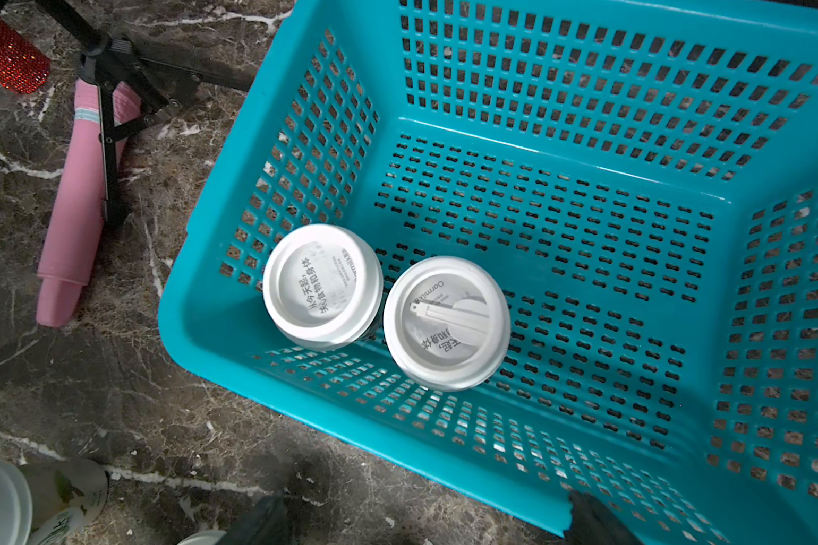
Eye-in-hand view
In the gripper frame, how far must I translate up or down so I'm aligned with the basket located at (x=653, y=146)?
up by 6.8 cm
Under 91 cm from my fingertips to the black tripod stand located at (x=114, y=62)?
yep
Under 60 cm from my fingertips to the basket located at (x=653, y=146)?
yep
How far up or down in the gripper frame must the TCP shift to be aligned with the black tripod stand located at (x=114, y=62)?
up by 12.1 cm
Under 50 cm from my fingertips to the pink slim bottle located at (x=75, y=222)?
yep
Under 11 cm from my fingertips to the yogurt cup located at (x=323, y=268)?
nope
